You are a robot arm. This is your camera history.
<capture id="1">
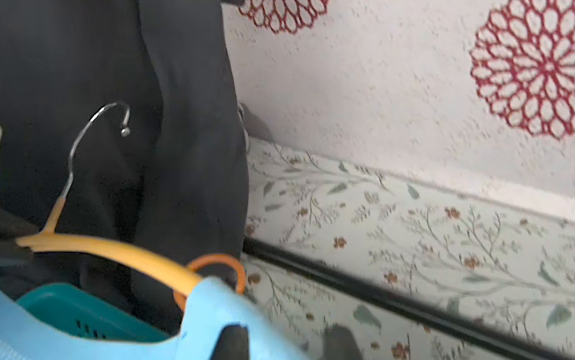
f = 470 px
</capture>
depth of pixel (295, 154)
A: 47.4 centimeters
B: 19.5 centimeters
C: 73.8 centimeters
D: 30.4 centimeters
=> C
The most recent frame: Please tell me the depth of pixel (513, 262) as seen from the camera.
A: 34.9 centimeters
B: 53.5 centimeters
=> B
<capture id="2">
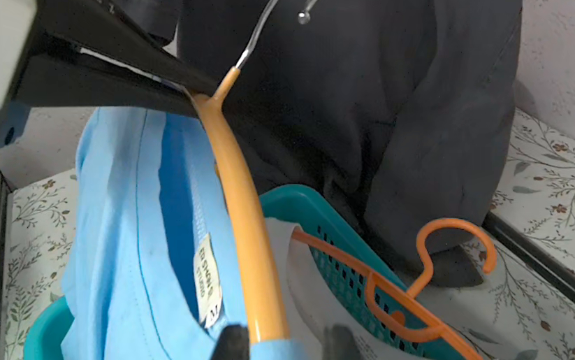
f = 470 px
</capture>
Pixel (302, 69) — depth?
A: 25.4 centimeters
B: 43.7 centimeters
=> B
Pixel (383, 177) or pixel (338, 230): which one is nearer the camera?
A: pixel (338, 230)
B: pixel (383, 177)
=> A
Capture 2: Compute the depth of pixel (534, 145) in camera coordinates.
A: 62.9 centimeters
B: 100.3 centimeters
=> A
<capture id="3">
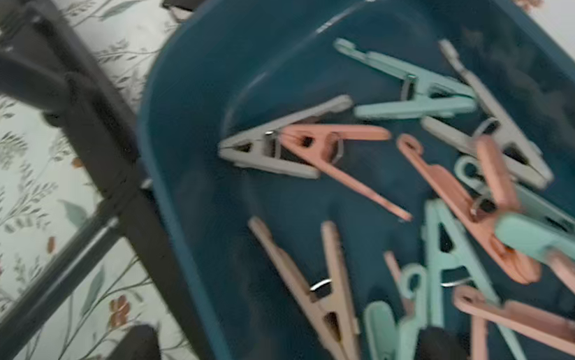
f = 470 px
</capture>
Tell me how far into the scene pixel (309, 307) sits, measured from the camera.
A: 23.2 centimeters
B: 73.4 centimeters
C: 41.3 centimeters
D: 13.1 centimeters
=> A
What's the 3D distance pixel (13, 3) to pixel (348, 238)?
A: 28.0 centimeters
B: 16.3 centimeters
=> A
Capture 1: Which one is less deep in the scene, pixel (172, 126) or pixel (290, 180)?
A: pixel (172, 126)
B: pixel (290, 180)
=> A
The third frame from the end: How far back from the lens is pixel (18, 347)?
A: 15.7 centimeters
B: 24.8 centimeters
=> B
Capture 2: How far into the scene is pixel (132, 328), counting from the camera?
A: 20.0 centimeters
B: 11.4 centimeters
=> A
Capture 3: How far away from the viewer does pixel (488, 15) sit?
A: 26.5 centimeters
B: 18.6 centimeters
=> B
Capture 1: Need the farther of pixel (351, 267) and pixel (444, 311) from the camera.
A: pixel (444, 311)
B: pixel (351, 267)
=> B
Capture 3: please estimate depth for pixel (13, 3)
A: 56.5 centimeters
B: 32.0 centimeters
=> B
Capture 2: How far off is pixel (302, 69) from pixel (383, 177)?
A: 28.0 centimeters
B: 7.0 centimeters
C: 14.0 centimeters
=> C
